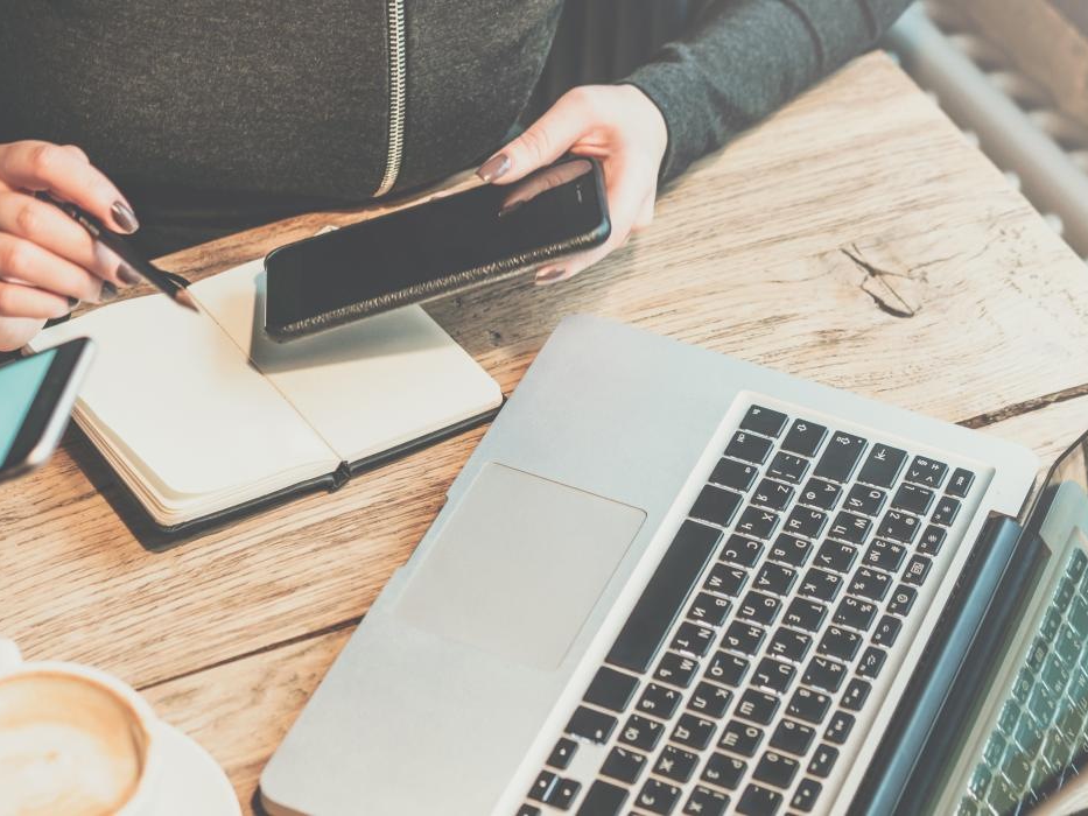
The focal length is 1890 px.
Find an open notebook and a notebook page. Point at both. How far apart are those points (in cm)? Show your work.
Open notebook: at (261, 399), depth ≈ 81.5 cm
Notebook page: at (357, 370), depth ≈ 83.3 cm
Gap in the image plane ≈ 4.3 cm
Depth gap = 83.3 − 81.5 = 1.8 cm
Total distance = √(gap in the image plane² + depth gap²) = √(4.3² + 1.8²) = 4.7 cm
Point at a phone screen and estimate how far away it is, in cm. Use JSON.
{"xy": [437, 240], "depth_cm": 83.8}
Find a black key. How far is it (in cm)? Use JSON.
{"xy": [664, 596], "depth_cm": 74.5}
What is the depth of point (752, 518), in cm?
77.1
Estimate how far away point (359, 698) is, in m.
0.71
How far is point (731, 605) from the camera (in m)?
0.74
